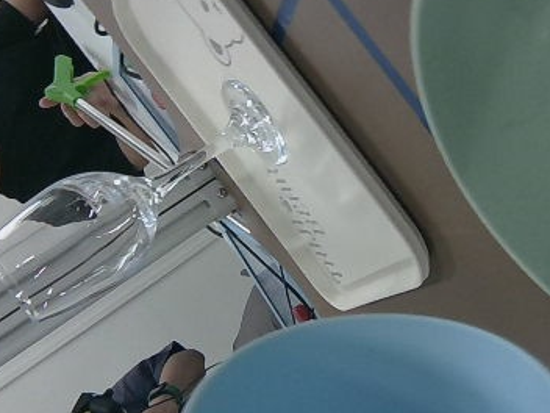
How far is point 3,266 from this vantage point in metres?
0.456

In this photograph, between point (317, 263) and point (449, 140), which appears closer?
point (449, 140)

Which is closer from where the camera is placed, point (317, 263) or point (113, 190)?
point (113, 190)

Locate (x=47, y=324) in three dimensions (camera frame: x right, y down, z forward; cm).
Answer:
(-19.8, 10.3, 65.1)

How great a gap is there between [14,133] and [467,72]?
5.123ft

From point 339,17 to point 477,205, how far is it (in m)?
0.151

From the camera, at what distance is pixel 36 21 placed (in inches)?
67.23

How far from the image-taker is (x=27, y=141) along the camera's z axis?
1.632 metres

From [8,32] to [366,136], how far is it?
58.23 inches

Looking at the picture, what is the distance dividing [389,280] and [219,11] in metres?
0.205

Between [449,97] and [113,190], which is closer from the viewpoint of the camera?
[449,97]

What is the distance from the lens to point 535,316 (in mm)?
357

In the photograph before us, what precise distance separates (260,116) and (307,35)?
0.125 m

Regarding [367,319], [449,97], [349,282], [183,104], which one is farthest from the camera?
[183,104]

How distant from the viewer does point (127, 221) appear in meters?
0.470

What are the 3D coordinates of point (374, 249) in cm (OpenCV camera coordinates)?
(6.6, 2.9, 47.9)

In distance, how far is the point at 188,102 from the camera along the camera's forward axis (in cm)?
62.2

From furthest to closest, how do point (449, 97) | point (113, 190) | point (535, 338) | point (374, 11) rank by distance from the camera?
point (113, 190), point (535, 338), point (374, 11), point (449, 97)

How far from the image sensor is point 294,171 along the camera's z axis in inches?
20.44

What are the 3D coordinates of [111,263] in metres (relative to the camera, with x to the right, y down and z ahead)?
(-0.103, 0.036, 0.468)

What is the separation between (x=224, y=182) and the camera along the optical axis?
2.263 feet

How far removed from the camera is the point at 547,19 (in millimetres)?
203

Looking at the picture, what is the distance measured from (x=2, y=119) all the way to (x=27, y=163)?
0.110 meters
